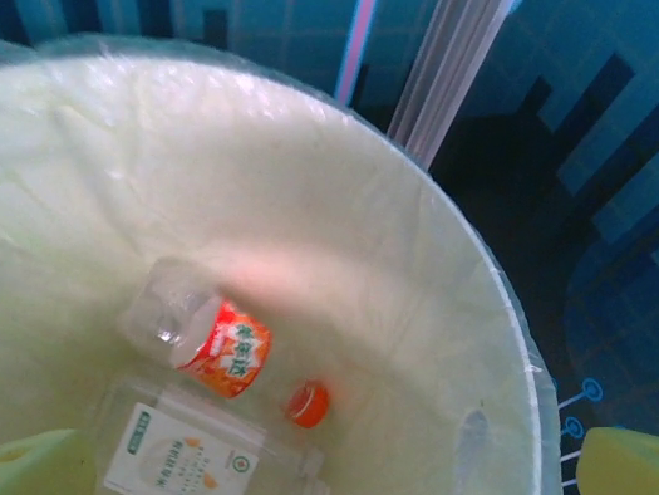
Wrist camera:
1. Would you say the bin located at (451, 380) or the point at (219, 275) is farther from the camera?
the point at (219, 275)
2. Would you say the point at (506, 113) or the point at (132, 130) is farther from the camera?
the point at (506, 113)
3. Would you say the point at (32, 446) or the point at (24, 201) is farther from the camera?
the point at (24, 201)
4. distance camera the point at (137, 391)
31.6 centimeters
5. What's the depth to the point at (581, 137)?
33.0 centimeters
